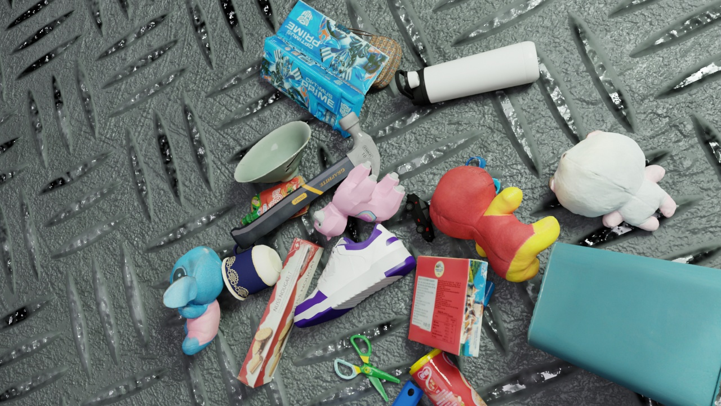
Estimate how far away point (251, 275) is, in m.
0.93
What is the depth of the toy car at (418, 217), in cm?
90.1
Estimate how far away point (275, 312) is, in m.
0.92
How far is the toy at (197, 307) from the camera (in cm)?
94.9
